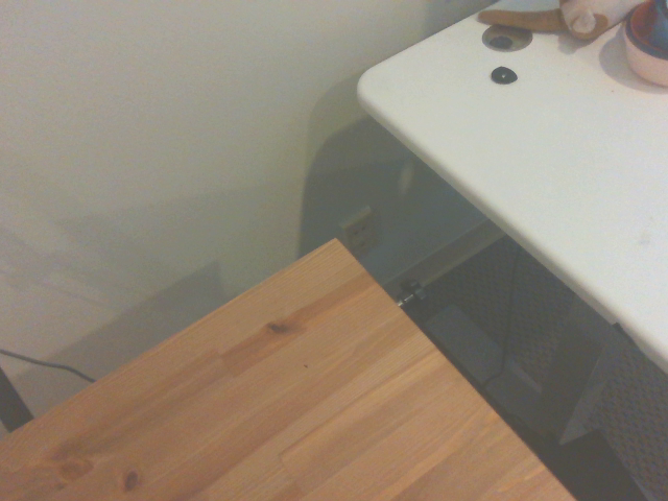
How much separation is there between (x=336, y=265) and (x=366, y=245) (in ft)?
2.241

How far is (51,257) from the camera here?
925 millimetres

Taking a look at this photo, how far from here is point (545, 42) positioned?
3.001ft

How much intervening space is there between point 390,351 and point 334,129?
0.549 metres

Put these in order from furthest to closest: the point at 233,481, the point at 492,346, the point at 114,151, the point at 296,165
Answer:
the point at 492,346, the point at 296,165, the point at 114,151, the point at 233,481

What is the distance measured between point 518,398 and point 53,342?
3.120ft

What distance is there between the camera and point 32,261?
910mm

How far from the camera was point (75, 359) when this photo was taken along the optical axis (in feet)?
3.610

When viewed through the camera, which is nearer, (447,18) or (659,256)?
(659,256)

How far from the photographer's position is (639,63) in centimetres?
81.3

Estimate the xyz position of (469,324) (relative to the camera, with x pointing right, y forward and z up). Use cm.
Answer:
(33.4, 153.2, -16.0)

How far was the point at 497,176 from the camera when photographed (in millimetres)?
768

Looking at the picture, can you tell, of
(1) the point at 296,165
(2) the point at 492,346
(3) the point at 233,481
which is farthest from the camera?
(2) the point at 492,346

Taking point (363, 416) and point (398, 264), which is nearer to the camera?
point (363, 416)

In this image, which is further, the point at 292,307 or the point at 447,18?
the point at 447,18

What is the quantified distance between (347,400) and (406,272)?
3.185 ft

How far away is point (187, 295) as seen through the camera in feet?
3.789

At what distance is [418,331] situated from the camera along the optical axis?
0.648 m

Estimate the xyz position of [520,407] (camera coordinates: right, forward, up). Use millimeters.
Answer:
(412, 1385, -327)

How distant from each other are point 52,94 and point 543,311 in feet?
3.874

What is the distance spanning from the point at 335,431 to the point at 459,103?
488 millimetres

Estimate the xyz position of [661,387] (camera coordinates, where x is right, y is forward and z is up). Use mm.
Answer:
(701, 1354, -276)

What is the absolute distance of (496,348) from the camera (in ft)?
4.863
